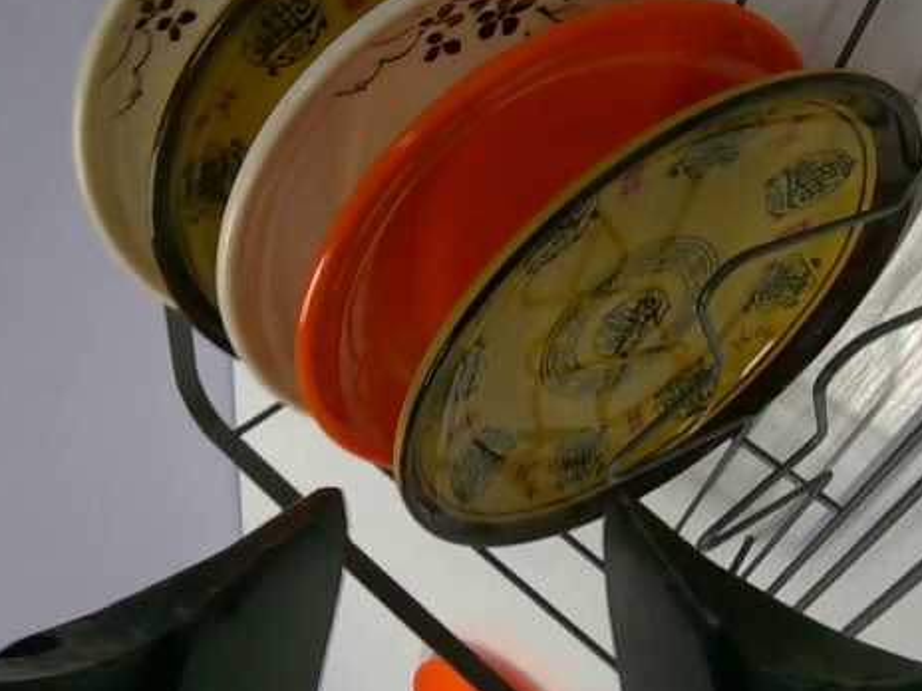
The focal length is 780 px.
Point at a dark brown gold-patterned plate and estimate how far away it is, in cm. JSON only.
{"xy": [646, 298], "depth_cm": 19.9}
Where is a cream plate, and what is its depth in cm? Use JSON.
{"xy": [406, 80], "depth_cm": 18.1}
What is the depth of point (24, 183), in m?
0.349
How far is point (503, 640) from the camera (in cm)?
48.4
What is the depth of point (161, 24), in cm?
19.3
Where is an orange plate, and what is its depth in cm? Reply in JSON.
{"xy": [505, 199], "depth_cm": 17.2}
